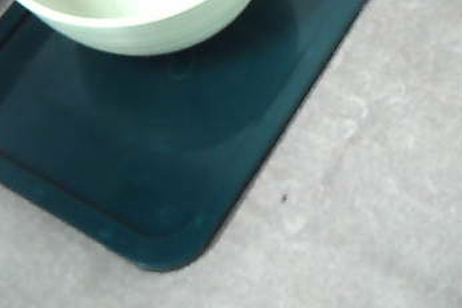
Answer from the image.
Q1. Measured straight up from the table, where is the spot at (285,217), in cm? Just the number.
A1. 0.0

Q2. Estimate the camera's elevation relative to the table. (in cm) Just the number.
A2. 25.9

